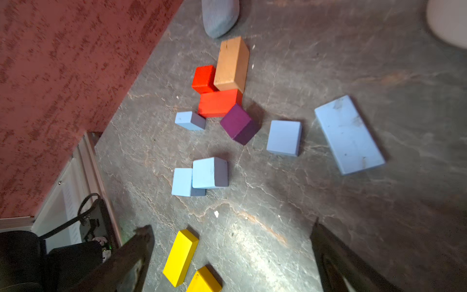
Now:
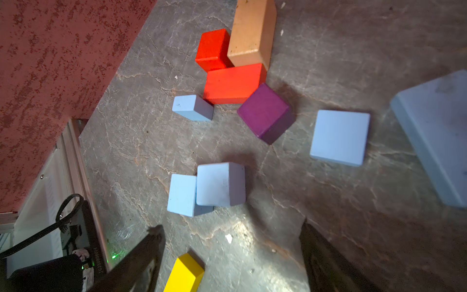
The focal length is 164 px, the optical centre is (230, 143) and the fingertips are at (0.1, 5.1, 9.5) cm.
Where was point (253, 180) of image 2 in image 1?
[233, 171]
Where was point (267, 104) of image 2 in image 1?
[238, 117]
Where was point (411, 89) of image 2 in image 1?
[321, 106]
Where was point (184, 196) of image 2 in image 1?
[183, 183]
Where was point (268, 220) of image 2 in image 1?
[243, 198]
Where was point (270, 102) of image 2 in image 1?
[240, 115]
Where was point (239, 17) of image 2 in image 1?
[221, 57]
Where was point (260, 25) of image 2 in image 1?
[235, 64]
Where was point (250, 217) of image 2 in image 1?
[230, 197]
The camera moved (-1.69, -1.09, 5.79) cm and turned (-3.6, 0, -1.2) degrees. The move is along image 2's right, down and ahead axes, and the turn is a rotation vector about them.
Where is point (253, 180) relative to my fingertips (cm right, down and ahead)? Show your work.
Match in image 1: (233, 171)
Lens distortion: small
Corrected for the turn = (233, 171) rotated by (3.6, 0, 1.2) degrees = (232, 161)
Shift in x = 232 - 253 = -21 px
Pixels from centre = 232 - 230 = 2 px
Depth = (focal length · move right - pixels from centre · move ahead) / shift = (164 · (-1.69) - 2 · 5.79) / (-21) = (-277.16 - 11.58) / (-21) = -288.74 / (-21) = 13.7 cm
Right of the camera ≈ 1.9 cm
Down from the camera ≈ 2.9 cm
From the fingertips = (right, down, depth) - fingertips = (1.9, 2.9, 13.7) - (0.1, 5.1, 9.5) = (1.8, -2.2, 4.2) cm
Would closing now pinch that exact spot? no
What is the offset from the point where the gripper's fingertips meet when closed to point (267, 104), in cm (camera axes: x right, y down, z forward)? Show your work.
Match in image 1: (238, 117)
Lens distortion: small
Corrected for the turn = (238, 117) rotated by (3.6, 0, 1.2) degrees = (239, 106)
Shift in x = 239 - 267 = -28 px
Pixels from centre = 239 - 230 = 9 px
Depth = (focal length · move right - pixels from centre · move ahead) / shift = (164 · (-1.69) - 9 · 5.79) / (-28) = (-277.16 - 52.11) / (-28) = -329.27 / (-28) = 11.8 cm
Right of the camera ≈ 2.7 cm
Down from the camera ≈ -2.6 cm
From the fingertips = (right, down, depth) - fingertips = (2.7, -2.6, 11.8) - (0.1, 5.1, 9.5) = (2.6, -7.7, 2.3) cm
Would closing now pinch that exact spot? no
